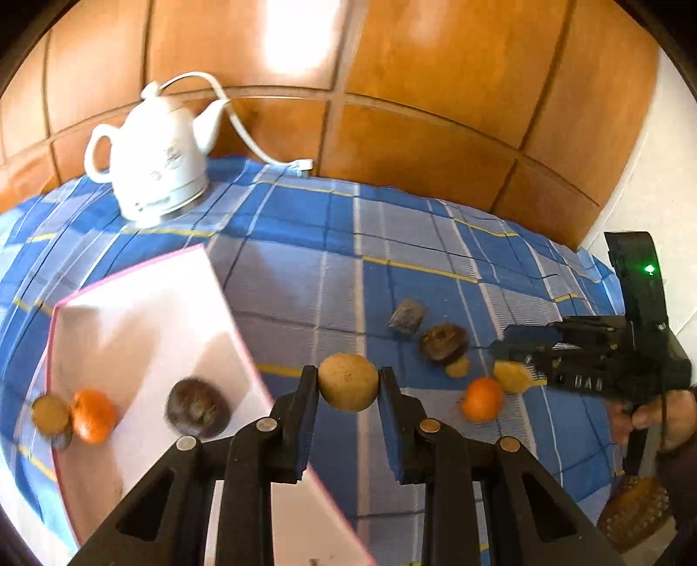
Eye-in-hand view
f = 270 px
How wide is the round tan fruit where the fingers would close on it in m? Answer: 0.024 meters
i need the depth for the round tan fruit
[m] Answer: 0.101 meters
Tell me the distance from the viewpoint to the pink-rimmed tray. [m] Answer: 0.209 meters
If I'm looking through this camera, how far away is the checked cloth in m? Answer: 0.376 meters
